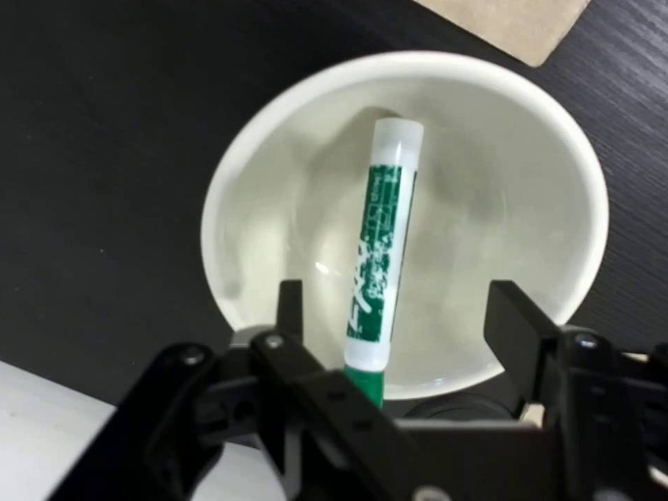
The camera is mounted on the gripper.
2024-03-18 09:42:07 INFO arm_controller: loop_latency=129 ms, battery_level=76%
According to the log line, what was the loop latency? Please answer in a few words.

129 ms

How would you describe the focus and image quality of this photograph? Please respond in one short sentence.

The image is slightly soft, but the main objects remain clearly recognisable.

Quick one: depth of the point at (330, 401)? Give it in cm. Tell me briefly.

It's about 9.3 cm away.

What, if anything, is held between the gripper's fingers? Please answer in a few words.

Nothing; the fingers are open.

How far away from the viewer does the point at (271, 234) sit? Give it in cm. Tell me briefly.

Looks like 20.7 cm.

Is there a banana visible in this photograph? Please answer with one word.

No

